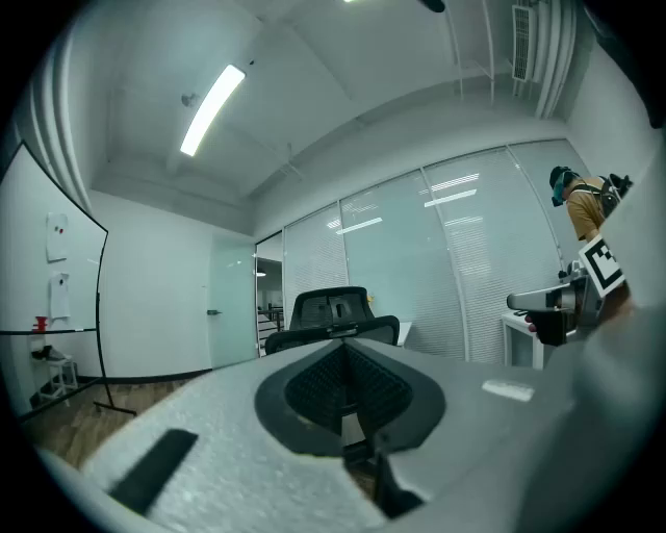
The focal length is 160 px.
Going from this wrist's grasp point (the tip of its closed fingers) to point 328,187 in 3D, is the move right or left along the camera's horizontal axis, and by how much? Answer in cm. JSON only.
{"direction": "left", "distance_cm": 11.8}

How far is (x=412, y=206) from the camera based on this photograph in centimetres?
147.8

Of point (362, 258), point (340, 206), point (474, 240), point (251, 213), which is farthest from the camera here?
point (251, 213)

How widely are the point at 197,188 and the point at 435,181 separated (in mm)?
3649

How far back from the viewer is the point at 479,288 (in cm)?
106.7

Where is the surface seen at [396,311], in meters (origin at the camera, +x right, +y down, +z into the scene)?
(0.589, 0.456, 1.424)

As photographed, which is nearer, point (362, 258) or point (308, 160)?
point (362, 258)

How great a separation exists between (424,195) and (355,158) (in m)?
1.140

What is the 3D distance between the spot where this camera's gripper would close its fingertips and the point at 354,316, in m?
0.542

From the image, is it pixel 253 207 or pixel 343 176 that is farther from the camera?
pixel 253 207

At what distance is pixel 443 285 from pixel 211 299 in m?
3.101

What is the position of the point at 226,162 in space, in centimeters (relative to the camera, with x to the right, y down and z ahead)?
(-188.5, -175.4, 209.6)

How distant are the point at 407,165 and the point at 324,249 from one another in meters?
1.449

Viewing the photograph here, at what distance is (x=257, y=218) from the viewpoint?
307.2 cm

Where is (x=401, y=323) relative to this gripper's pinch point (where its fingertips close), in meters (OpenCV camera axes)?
(0.601, 0.495, 1.245)

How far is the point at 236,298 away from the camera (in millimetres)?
2460

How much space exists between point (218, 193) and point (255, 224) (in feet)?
3.243

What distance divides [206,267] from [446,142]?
379.3 cm

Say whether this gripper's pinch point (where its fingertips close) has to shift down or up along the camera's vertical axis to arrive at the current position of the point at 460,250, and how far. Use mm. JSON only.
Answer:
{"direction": "up", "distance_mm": 181}

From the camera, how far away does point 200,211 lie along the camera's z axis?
2159 mm

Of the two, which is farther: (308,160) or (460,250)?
(308,160)

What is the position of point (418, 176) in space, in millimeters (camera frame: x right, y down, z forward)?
(909, -969, 1473)

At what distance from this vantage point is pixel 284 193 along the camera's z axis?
269.4 centimetres

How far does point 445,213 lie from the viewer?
128.9 centimetres

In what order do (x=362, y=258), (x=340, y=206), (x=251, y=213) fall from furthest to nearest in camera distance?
1. (x=251, y=213)
2. (x=340, y=206)
3. (x=362, y=258)

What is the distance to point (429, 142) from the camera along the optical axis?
56.23 inches

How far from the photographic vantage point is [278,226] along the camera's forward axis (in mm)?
2613
